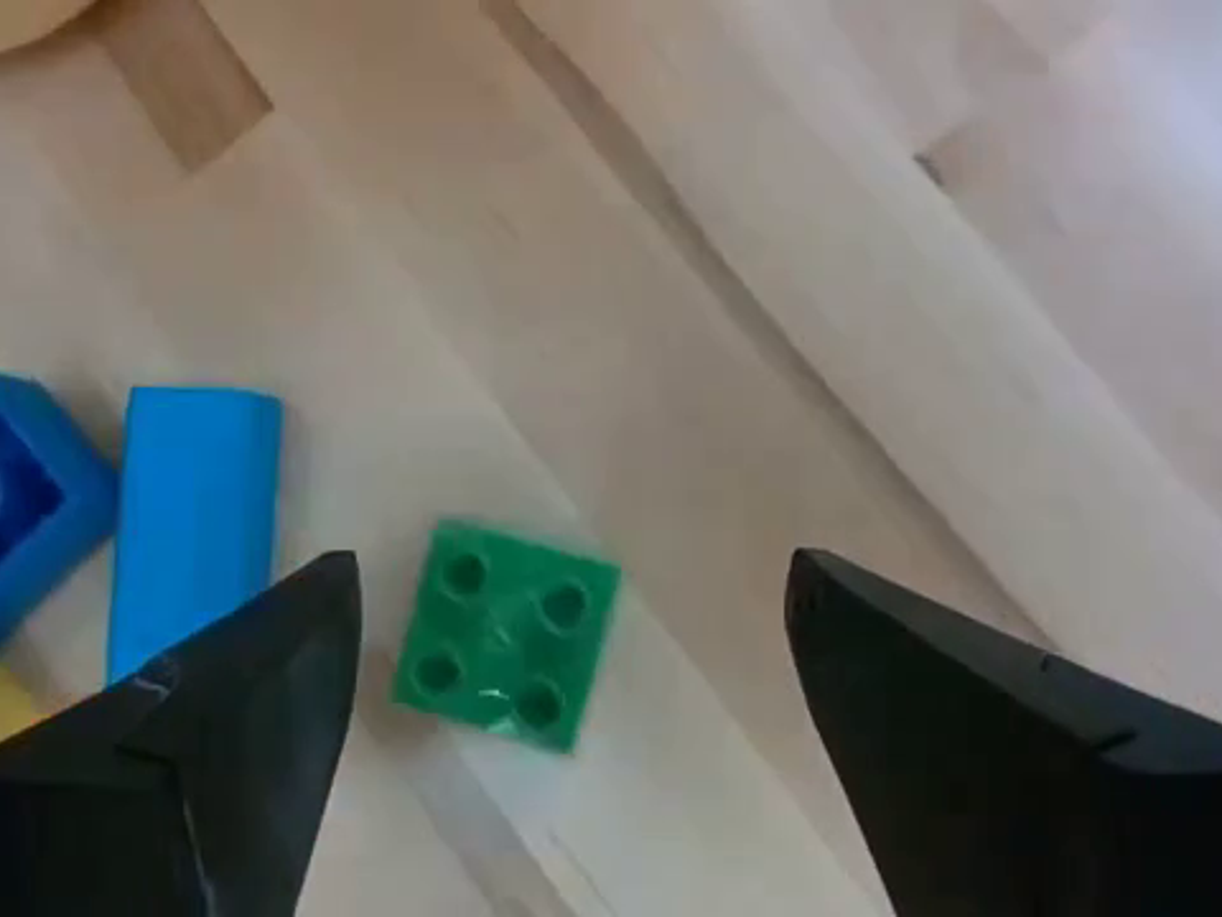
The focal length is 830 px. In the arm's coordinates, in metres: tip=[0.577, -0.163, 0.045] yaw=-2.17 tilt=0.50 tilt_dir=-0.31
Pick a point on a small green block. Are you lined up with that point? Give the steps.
Small green block: pixel (510, 620)
Going straight down, the gripper lands at: (605, 586)
Error right in the picture ≈ -0.016 m
Error up in the picture ≈ -0.005 m
Picture right, in the arm's axes = (cos(yaw), sin(yaw)) = (cos(-2.17), sin(-2.17)) = (-0.564, -0.826)
Picture up, in the arm's axes = (-sin(yaw), cos(yaw)) = (0.826, -0.564)
Move = error right × picture right + error up × picture up = -0.016 × (-0.564, -0.826) + (-0.005) × (0.826, -0.564) = (0.005, 0.016) m
Goal = tip + move = (0.577, -0.163) + (0.005, 0.016) = (0.582, -0.147) m
Distance to move = √(0.005² + 0.016²) = 0.017 m
Lined up (within 0.02 m)? 0.017 < 0.02, so yes
